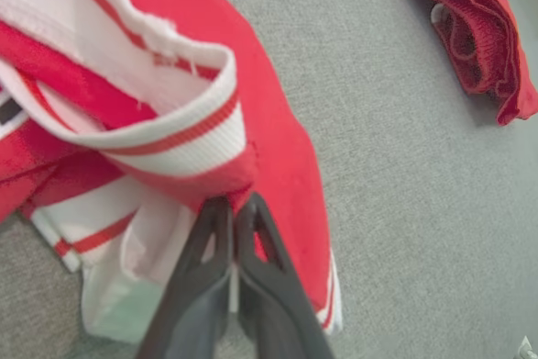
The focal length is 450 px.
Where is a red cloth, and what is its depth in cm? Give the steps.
Location: (474, 24)
Edges: (443, 43), (508, 5)
Apparent size = sqrt((508 - 443)^2 + (43 - 5)^2) = 75 px
True size: about 5.6 cm
Distance = focal length * true size / apparent size = 450 * 5.6 / 75 = 33.6 cm
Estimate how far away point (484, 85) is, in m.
0.333
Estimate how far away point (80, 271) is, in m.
0.120
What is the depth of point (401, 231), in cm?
22.7
